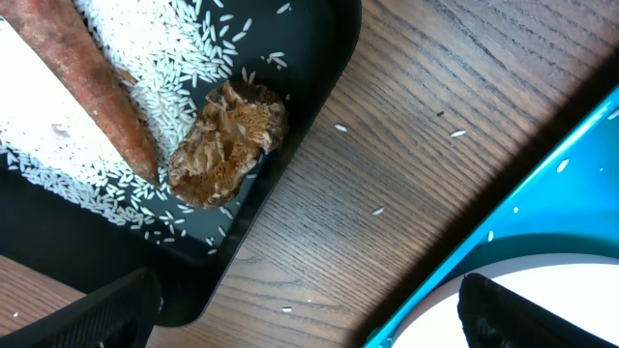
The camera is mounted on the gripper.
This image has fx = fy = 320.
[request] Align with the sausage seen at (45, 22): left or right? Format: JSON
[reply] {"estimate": "left"}
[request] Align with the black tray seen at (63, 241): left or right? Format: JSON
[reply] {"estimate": "left"}
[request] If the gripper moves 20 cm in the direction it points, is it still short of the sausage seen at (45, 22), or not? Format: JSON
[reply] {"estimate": false}
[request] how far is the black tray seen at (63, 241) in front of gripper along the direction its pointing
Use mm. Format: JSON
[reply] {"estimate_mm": 68}
